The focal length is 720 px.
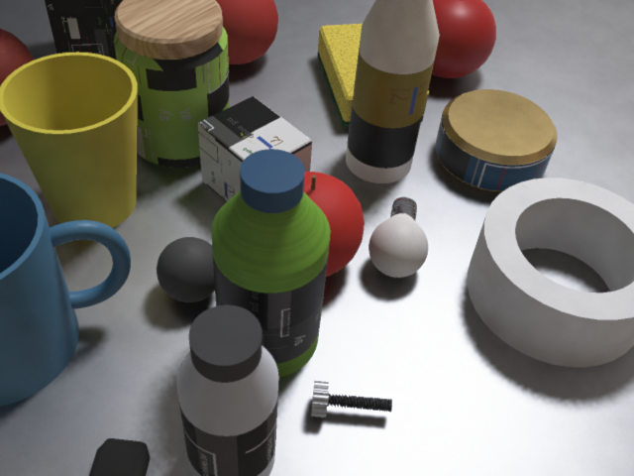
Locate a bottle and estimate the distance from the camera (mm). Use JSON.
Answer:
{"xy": [228, 396], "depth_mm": 300}

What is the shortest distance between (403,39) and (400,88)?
3.5 cm

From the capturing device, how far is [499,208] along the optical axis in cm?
44.6

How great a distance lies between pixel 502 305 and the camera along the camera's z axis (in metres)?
0.422

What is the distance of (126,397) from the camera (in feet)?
1.299

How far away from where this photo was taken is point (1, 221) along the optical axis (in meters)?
0.398

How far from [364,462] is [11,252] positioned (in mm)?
233

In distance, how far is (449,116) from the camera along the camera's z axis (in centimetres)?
52.6

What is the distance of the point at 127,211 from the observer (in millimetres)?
481

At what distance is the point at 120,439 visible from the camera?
369 mm

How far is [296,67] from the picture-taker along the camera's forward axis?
615 mm

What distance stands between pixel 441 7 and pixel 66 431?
1.365ft

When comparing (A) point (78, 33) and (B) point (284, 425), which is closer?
(B) point (284, 425)

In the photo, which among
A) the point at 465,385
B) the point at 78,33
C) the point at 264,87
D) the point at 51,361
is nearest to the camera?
the point at 51,361

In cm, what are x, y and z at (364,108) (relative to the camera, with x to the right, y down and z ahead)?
(3.2, -8.7, 48.4)

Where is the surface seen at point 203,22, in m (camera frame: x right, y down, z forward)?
(-0.072, -0.137, 0.457)

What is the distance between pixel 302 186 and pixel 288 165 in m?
0.012

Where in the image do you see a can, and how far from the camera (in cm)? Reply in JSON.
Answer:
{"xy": [494, 139], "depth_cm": 51.2}

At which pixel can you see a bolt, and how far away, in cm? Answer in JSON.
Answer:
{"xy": [345, 401], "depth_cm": 38.9}

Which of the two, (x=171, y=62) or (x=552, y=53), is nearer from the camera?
(x=171, y=62)
